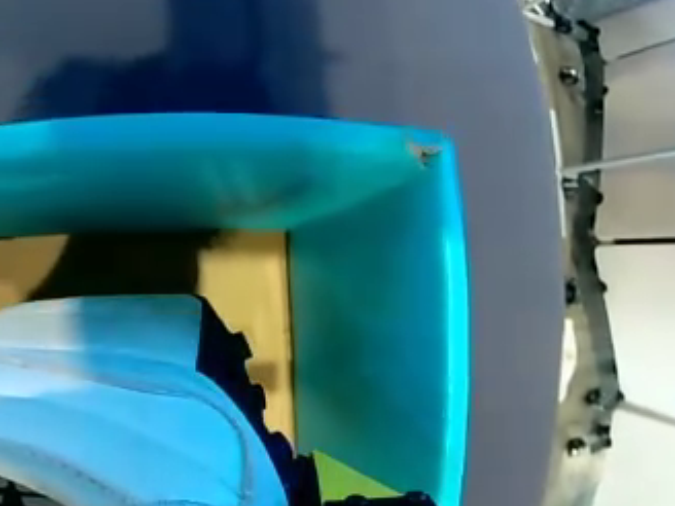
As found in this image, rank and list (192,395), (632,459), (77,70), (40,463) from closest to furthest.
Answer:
(40,463)
(192,395)
(77,70)
(632,459)

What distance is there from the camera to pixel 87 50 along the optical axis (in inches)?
7.78

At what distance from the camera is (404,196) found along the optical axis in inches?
4.88

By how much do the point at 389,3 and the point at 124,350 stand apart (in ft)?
0.94

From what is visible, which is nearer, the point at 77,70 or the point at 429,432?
the point at 429,432

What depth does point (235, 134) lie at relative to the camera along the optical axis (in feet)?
0.30

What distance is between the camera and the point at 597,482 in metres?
1.51

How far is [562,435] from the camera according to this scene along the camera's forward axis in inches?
57.35

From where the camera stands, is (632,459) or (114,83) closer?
(114,83)

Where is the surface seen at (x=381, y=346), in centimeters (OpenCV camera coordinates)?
(1.5, 3.1, 14.1)

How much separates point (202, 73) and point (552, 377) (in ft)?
1.12

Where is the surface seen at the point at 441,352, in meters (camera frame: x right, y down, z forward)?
(0.028, 0.026, 0.111)

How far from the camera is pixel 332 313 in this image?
7.13 inches

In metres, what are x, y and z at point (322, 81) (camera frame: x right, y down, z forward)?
(-0.007, -0.105, 0.251)

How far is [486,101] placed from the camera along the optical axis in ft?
0.99

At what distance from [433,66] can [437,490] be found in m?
0.27

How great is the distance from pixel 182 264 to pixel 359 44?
0.588 feet

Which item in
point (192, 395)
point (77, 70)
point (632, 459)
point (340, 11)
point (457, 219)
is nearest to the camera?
point (192, 395)

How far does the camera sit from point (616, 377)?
1482mm

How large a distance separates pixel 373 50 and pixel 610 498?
205.6 cm

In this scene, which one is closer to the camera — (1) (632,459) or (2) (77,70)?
(2) (77,70)

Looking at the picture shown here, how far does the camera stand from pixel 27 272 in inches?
7.05

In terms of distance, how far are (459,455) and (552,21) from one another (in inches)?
77.94
